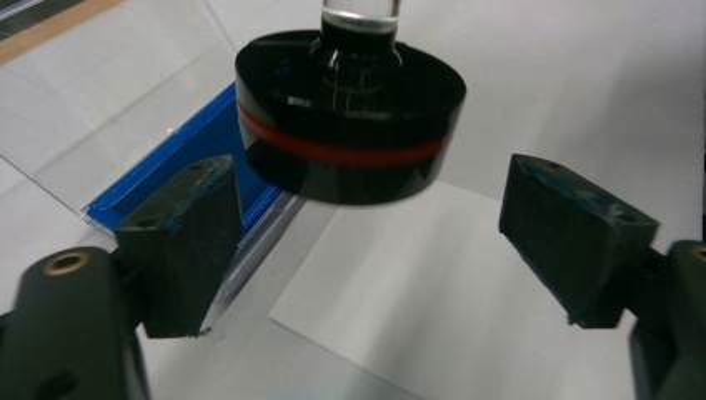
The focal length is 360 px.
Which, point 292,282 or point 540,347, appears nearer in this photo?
point 540,347

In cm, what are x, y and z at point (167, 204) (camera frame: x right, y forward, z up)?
(-3.9, 7.5, -0.1)

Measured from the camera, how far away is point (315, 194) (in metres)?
0.07

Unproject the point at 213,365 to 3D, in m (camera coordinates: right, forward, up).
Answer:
(-0.058, 0.151, -0.069)

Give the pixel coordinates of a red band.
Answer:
(352, 155)

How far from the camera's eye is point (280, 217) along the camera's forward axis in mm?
192

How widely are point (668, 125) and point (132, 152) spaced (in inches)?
13.28

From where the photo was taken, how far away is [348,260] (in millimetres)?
177

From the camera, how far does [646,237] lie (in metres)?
0.07

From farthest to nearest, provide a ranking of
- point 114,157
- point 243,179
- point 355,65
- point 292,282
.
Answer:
point 114,157
point 243,179
point 292,282
point 355,65

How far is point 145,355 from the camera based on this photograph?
6.08 inches

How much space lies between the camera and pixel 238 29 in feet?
1.06

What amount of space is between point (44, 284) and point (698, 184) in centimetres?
27.2

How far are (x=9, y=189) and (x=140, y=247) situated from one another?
22.8 centimetres

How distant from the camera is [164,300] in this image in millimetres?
71

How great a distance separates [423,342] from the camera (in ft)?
0.50

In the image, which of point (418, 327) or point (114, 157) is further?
point (114, 157)

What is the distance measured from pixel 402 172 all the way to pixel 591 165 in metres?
0.18
